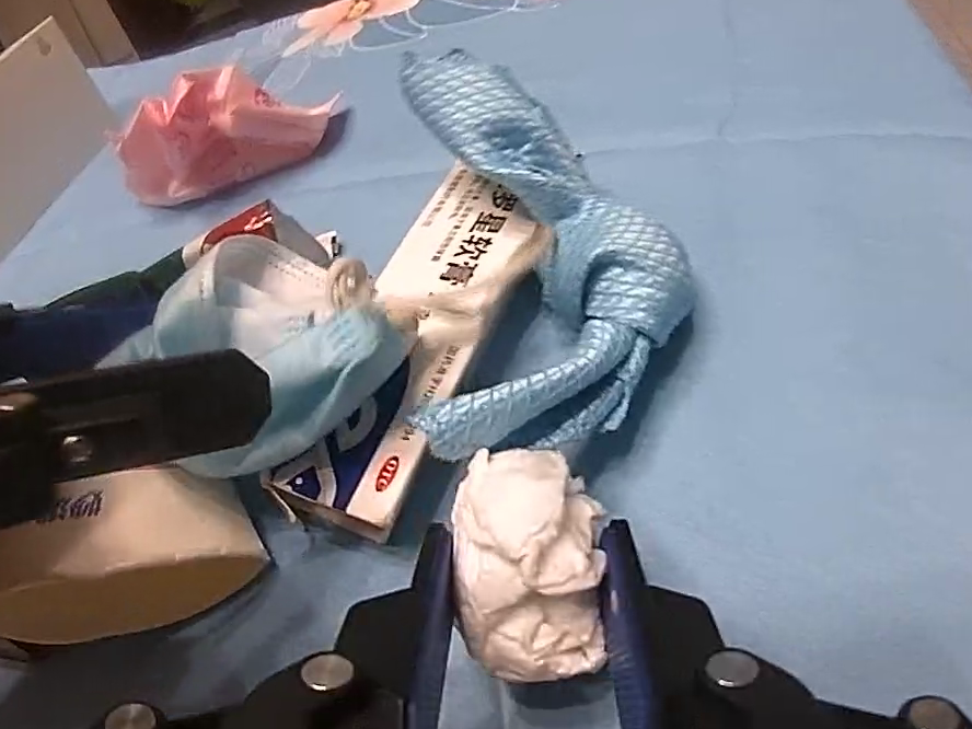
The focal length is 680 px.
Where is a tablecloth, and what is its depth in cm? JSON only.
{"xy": [818, 209], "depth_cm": 19.4}
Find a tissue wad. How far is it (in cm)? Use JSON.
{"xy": [531, 568], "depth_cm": 10.2}
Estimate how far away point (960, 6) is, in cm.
104.1
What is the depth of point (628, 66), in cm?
27.5
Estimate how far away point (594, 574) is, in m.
0.105
